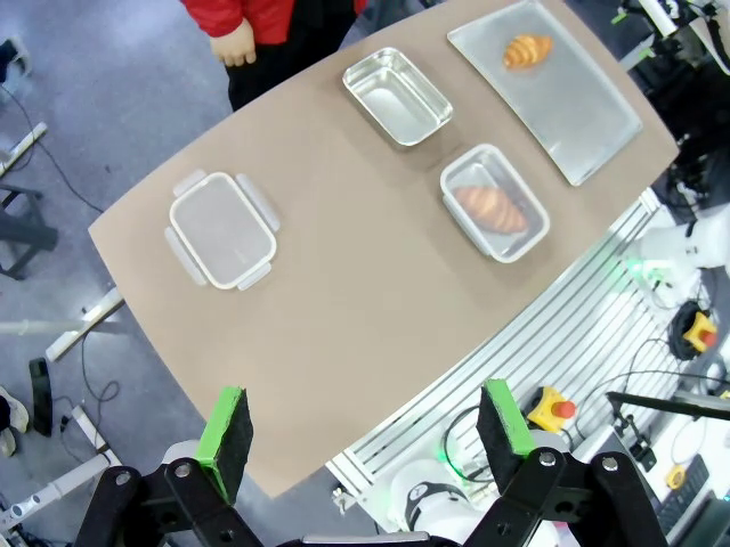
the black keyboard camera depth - 79.5 cm
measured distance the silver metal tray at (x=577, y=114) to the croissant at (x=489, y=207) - 35.2 cm
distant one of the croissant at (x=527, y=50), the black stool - the black stool
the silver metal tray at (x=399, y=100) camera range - 72.5 cm
